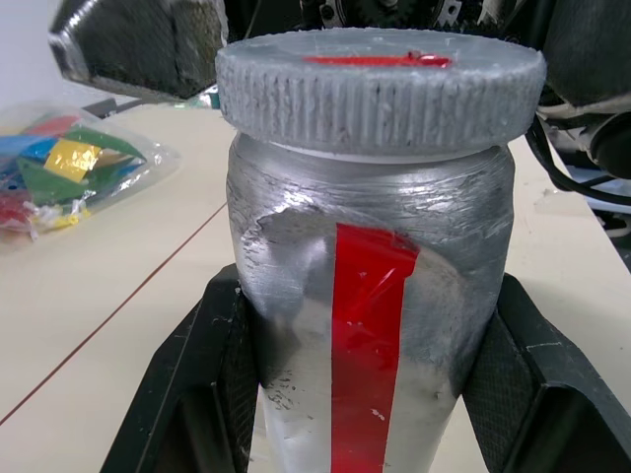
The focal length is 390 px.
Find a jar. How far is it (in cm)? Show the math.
Pixel: (371, 315)
Edges: (235, 250), (506, 250)
Span in pixels = 506 - 235 = 271 px
True span ≈ 4.6 cm
Depth = focal length · true span / span in pixels = 390 · 4.6 / 271 = 6.6 cm
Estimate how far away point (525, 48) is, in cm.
6.3
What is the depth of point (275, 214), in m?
0.060
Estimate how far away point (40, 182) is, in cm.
33.9
